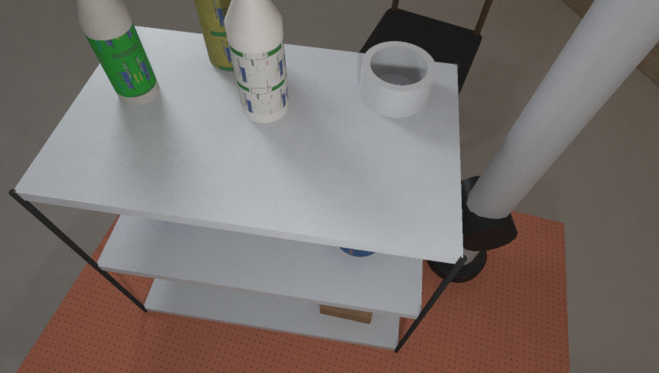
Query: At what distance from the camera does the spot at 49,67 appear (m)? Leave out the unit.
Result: 2.272
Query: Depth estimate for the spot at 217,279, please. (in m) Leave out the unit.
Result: 0.652
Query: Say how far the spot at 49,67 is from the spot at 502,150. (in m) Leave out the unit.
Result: 2.503
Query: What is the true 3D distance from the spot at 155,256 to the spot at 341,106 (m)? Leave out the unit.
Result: 0.384
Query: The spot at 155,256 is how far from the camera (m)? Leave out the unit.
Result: 0.671
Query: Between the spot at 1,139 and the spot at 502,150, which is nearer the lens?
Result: spot at 502,150
